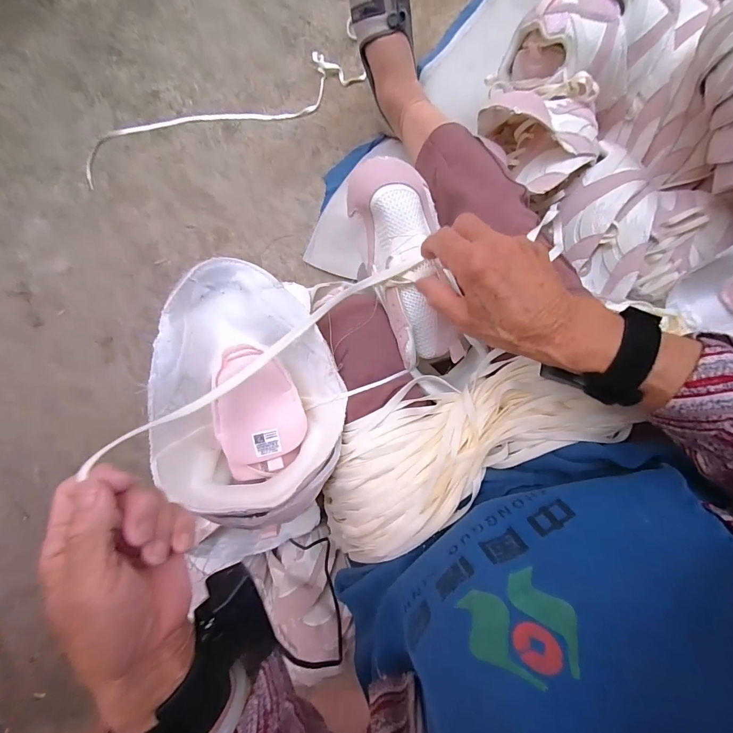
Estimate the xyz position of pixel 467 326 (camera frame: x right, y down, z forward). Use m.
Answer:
(0.077, -0.031, 0.280)

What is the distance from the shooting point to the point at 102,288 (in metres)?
0.885

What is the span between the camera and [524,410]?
1.104ft

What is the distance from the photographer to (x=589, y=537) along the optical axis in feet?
0.797

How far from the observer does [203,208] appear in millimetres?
755

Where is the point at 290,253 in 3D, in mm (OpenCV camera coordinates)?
(-151, -225, 732)

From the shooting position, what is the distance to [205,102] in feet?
2.393

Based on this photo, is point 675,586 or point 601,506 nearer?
point 675,586

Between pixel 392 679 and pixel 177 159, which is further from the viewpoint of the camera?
pixel 177 159

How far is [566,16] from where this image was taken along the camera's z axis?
17.71 inches

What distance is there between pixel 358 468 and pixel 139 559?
19.0cm

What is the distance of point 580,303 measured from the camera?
25.0cm

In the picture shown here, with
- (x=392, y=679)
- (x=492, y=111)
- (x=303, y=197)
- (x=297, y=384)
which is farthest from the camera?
(x=303, y=197)

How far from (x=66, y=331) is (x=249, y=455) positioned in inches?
30.93

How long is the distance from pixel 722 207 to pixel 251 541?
0.846 meters

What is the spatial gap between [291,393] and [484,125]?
1.394 feet

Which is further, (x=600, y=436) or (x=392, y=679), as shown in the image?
(x=600, y=436)

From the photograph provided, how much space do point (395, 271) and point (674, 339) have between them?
0.708 feet

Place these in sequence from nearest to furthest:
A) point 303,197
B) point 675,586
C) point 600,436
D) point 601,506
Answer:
point 675,586
point 601,506
point 600,436
point 303,197

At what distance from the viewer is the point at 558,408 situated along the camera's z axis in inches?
13.11

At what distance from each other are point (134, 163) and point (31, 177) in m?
0.263

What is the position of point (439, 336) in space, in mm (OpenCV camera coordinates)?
(74, -31, 374)

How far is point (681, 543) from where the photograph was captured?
218 mm
